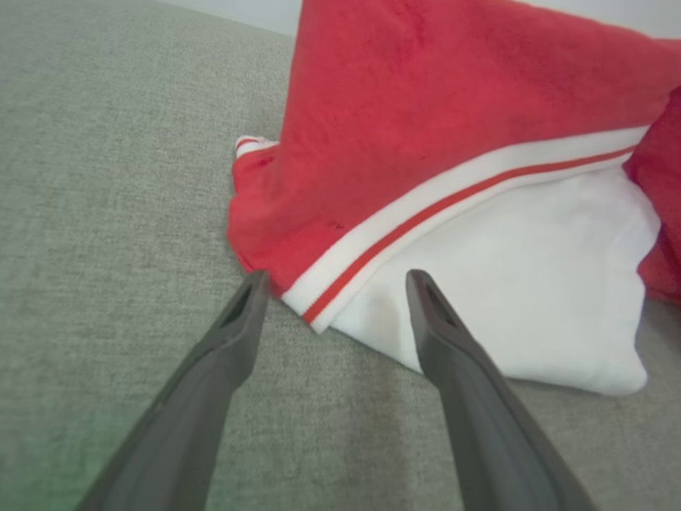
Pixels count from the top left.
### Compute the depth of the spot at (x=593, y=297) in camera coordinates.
Approx. 5.5 inches.

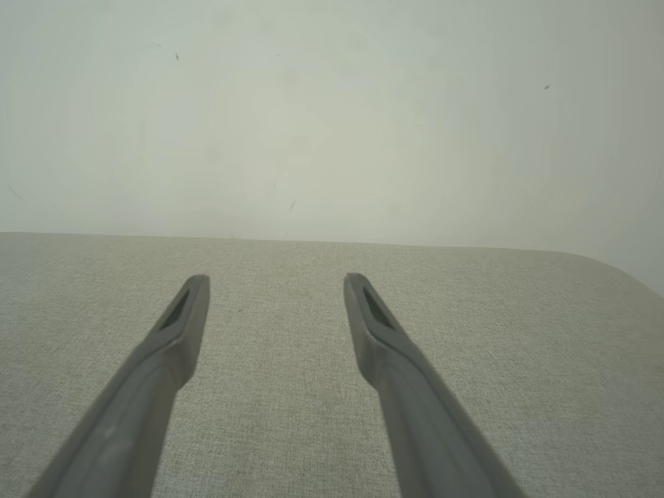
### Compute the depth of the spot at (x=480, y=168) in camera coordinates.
Approx. 21.5 inches.

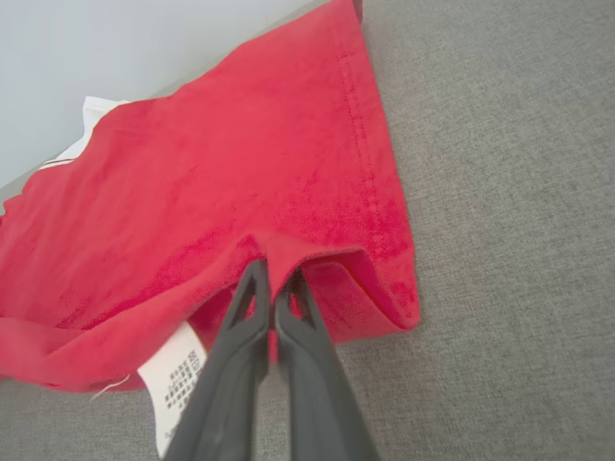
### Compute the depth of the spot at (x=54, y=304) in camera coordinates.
Approx. 10.2 inches.

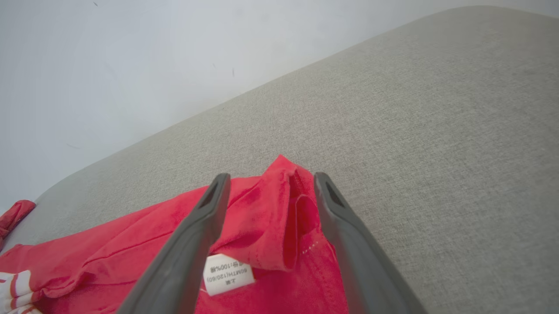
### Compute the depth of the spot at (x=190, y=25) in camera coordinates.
Approx. 16.4 inches.

